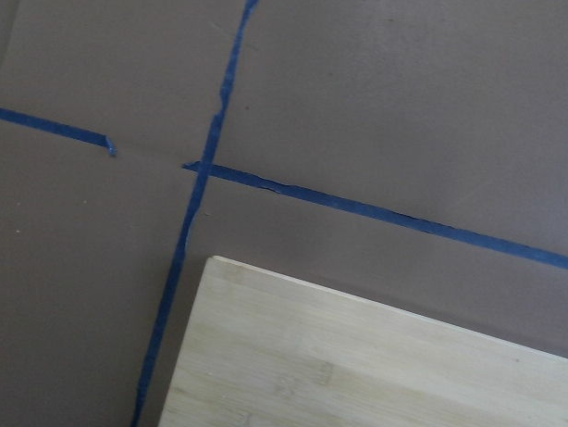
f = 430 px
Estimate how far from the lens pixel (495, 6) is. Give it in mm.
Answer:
Depth: 354 millimetres.
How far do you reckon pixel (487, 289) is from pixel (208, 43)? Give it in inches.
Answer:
About 12 inches apart.
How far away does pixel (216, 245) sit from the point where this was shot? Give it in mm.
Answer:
About 359 millimetres from the camera.
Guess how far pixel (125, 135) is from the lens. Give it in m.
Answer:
Roughly 0.37 metres.
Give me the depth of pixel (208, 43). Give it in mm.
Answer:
Maybe 365 millimetres.
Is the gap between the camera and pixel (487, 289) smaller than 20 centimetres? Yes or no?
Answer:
no
